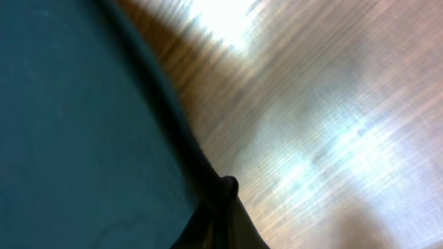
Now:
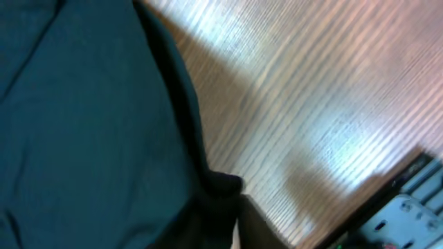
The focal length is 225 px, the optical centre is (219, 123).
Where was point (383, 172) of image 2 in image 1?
out of view
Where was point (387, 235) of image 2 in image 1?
out of view
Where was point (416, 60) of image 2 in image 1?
out of view
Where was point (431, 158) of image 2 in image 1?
out of view
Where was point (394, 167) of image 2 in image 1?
out of view
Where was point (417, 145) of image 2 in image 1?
out of view
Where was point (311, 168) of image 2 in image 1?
[378, 236]
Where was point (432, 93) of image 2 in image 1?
out of view
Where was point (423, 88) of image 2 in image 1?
out of view
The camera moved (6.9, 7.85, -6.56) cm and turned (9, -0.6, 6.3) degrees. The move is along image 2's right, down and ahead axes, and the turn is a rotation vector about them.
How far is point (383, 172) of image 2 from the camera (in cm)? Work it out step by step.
In image 1: out of view, so can't triangulate
Estimated depth ~ 26.7 cm
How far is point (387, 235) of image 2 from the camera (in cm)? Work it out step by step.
In image 1: out of view, so can't triangulate
Estimated depth ~ 27.0 cm
